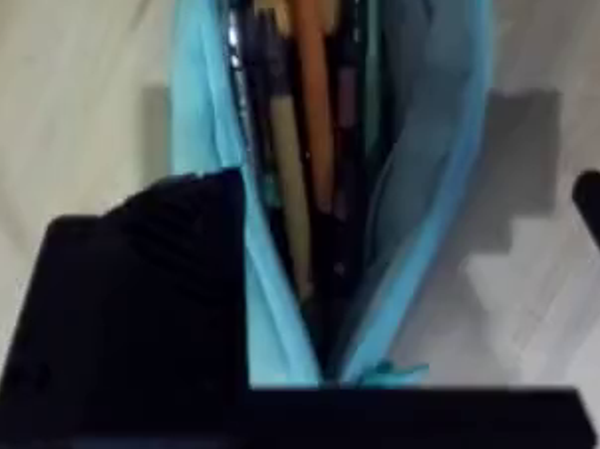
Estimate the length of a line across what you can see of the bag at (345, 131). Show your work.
True span ≈ 11.0 cm
Opposite edges: (171, 115), (480, 145)
Apparent span = √((480 − 171)² + (145 − 115)²) = 310 px
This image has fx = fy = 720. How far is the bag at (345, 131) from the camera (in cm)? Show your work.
Depth = focal length × true span / apparent span = 720 × 11.0 / 310 = 25.5 cm
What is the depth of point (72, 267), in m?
0.144
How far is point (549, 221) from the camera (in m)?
0.332
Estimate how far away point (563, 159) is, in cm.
32.8
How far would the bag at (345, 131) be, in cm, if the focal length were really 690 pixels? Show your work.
Depth = focal length × true span / apparent span = 690 × 11.0 / 310 = 24.5 cm
